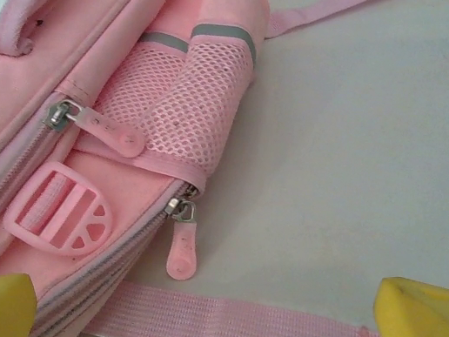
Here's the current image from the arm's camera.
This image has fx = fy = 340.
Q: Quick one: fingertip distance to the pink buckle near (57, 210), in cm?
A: 7.3
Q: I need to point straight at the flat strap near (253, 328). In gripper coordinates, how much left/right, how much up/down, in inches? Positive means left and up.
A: [-0.8, -2.0]
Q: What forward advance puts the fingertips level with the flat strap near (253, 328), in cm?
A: 2.9
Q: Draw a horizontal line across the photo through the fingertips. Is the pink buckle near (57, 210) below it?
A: no
